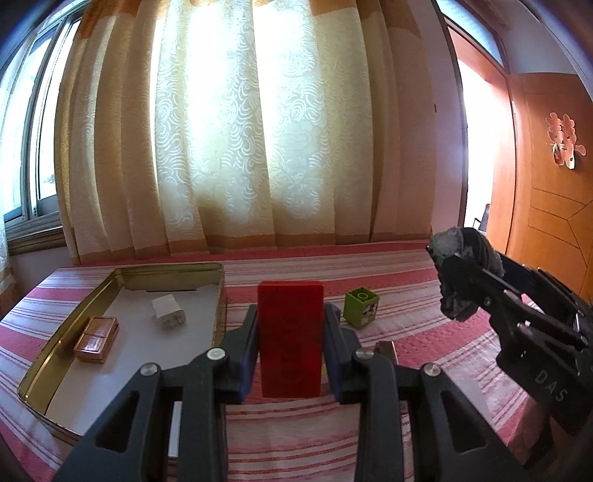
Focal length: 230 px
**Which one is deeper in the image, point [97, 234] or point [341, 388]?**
point [97, 234]

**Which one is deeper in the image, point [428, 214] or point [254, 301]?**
point [428, 214]

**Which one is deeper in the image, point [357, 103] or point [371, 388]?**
point [357, 103]

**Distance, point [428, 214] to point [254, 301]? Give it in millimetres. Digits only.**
609

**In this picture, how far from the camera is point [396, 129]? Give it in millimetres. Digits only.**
477

